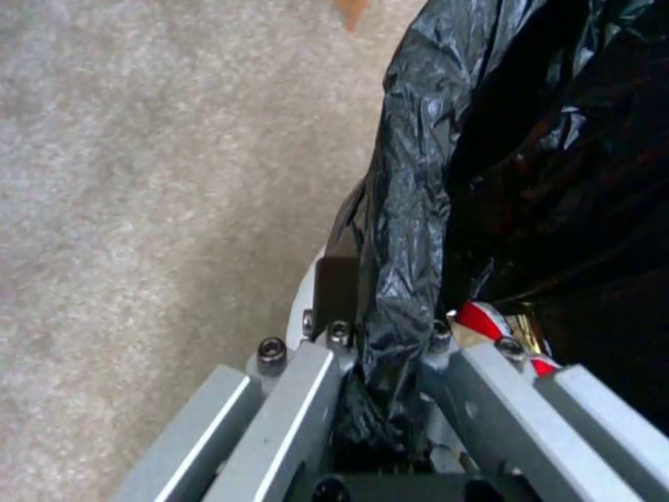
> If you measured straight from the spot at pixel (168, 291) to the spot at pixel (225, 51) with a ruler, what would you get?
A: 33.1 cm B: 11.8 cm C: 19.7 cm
C: 19.7 cm
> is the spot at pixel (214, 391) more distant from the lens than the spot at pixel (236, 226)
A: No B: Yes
A: No
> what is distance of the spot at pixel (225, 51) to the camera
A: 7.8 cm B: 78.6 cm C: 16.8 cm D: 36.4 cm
D: 36.4 cm
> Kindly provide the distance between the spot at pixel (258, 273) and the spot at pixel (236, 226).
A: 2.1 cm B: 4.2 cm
B: 4.2 cm
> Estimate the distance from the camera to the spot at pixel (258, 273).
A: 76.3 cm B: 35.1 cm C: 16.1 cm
B: 35.1 cm
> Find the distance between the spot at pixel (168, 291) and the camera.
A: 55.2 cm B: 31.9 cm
B: 31.9 cm
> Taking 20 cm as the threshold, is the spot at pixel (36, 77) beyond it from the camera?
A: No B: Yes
B: Yes
